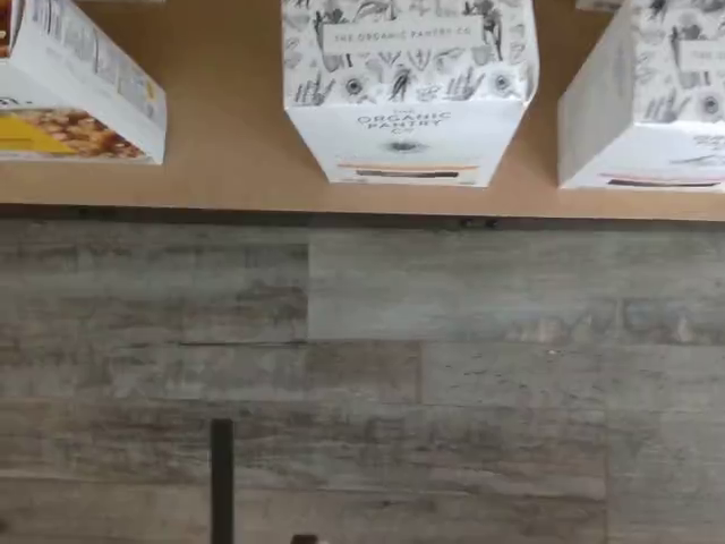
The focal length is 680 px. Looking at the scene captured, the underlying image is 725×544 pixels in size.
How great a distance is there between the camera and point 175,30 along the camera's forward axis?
1.750 feet

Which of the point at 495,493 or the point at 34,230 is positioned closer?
the point at 495,493

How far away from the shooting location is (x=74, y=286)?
0.599 meters

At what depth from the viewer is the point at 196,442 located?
0.582m

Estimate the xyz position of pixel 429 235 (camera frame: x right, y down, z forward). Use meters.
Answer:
(0.049, -0.042, 0.582)

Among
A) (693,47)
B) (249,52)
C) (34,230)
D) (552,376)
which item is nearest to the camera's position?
(693,47)

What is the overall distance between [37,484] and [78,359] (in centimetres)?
11.1

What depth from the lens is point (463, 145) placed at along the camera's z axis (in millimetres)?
399

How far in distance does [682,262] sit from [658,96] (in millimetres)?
275

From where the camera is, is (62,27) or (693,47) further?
(62,27)

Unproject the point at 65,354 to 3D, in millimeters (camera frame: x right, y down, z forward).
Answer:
(-266, 60, 595)

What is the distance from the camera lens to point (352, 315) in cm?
58.1

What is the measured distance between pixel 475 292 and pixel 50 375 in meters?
0.373

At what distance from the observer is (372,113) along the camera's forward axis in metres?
0.345

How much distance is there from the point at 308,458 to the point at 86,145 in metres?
0.298

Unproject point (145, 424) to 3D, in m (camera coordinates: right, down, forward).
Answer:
(-0.193, 0.119, 0.586)

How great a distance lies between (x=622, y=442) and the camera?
0.556m

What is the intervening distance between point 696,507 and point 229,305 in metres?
0.415

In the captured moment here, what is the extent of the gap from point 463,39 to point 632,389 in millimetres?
351

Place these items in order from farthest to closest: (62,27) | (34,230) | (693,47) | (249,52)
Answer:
(34,230) → (249,52) → (62,27) → (693,47)

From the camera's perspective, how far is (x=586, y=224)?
22.30 inches

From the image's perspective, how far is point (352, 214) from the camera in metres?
0.537
